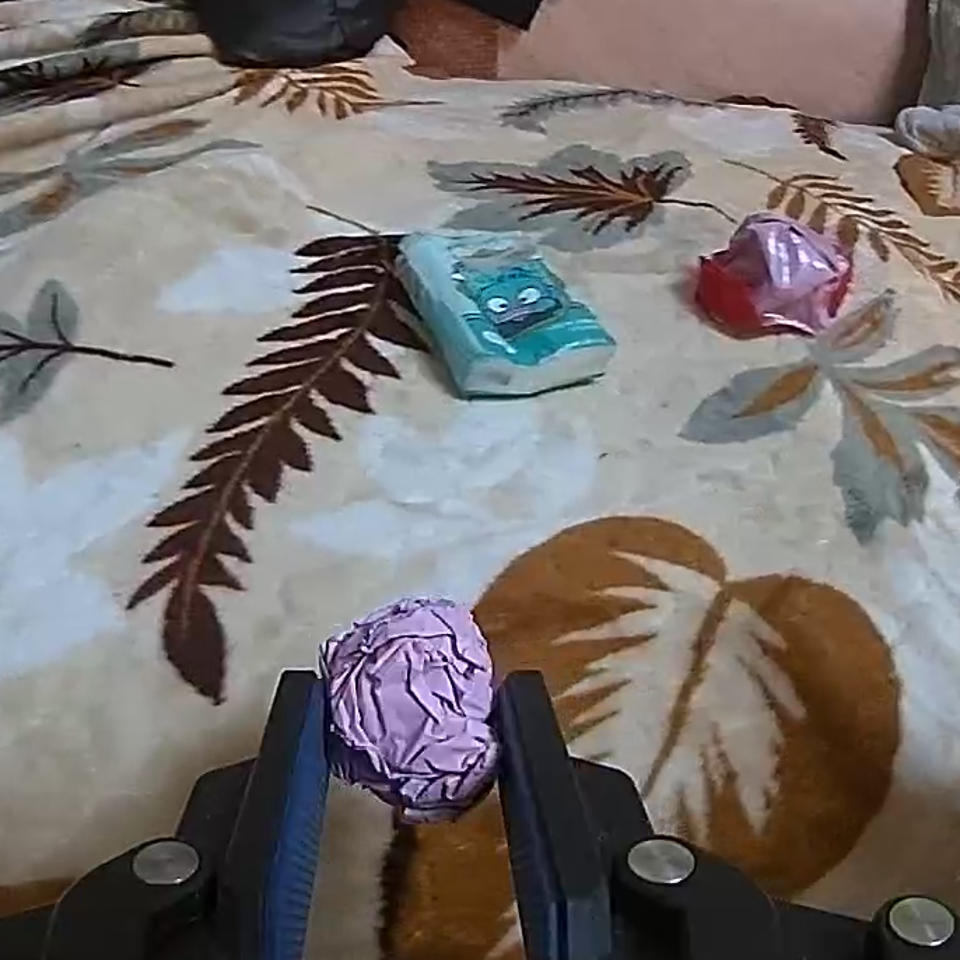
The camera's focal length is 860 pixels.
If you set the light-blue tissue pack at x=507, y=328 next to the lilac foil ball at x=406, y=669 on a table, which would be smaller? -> the lilac foil ball
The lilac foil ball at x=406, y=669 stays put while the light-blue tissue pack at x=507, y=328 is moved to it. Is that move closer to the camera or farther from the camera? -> closer
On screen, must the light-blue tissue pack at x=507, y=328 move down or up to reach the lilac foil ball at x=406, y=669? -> down
